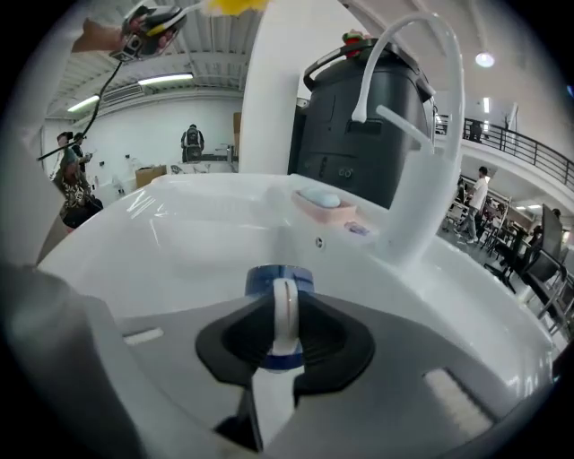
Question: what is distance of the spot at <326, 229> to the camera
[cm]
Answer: about 20.1 cm

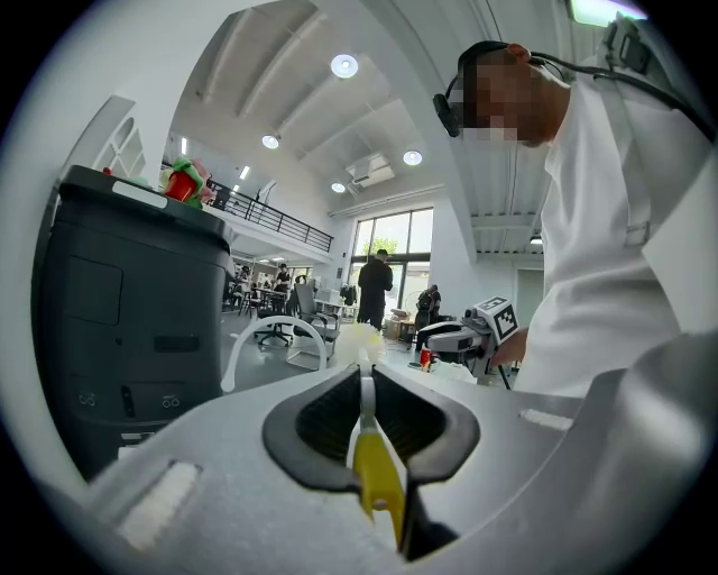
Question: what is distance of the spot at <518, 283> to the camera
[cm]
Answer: about 325.2 cm

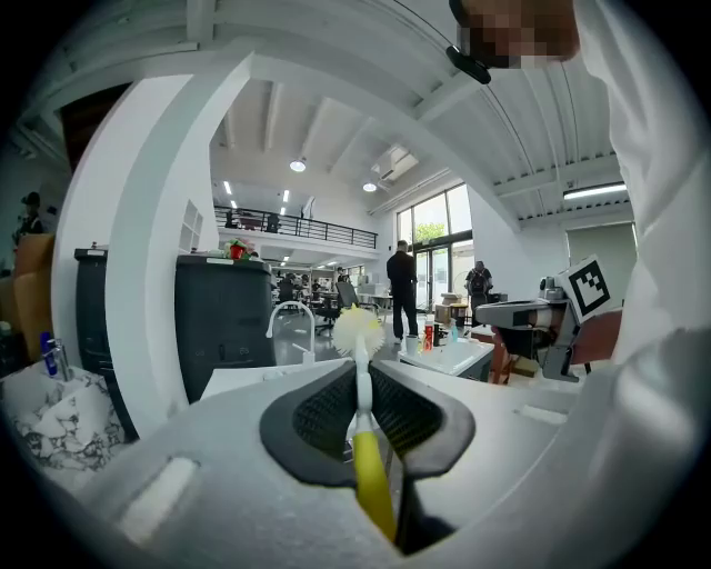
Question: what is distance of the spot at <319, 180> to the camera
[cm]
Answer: about 572.0 cm

